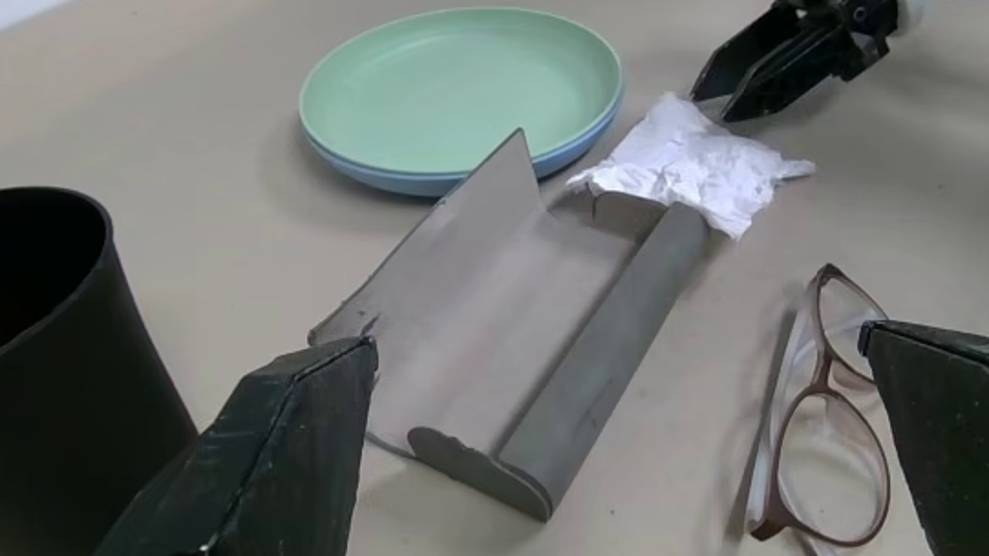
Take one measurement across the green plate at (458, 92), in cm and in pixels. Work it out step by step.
Real size ~ 18.5 cm
Edge pixels: (300, 104), (621, 81)
Size in the image = sqrt((621 - 300)**2 + (104 - 81)**2) = 322 px
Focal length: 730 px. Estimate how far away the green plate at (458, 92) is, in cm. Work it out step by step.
Depth = focal length * real size / size in the image = 730 * 18.5 / 322 = 41.9 cm
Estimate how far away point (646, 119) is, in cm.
37.1
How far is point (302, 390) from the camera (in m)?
0.077
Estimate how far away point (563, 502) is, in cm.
25.1
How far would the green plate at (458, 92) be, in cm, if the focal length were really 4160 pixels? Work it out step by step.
Depth = focal length * real size / size in the image = 4160 * 18.5 / 322 = 239.0 cm
